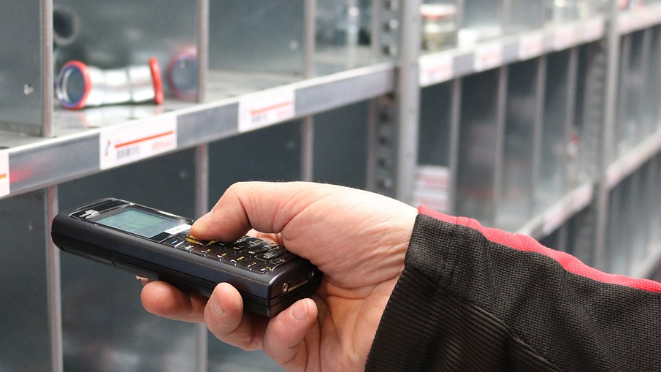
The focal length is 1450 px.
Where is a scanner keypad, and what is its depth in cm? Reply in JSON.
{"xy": [236, 251], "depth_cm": 75.9}
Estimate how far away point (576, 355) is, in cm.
71.1
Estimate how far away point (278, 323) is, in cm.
74.6
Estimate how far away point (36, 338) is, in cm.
80.1
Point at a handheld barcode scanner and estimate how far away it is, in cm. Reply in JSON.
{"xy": [183, 253], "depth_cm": 75.3}
